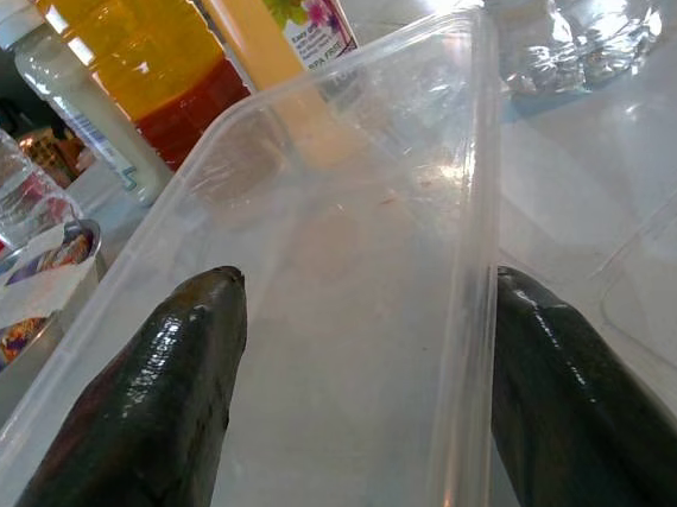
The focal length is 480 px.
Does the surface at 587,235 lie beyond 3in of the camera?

yes

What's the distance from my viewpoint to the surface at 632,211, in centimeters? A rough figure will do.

Approximately 12cm.

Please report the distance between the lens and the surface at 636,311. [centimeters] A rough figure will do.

Maybe 10cm.

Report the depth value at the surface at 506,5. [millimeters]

The surface at 506,5 sits about 171mm away.

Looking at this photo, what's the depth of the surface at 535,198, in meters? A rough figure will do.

0.15m.

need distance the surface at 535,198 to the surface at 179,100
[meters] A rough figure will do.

I get 0.17m.

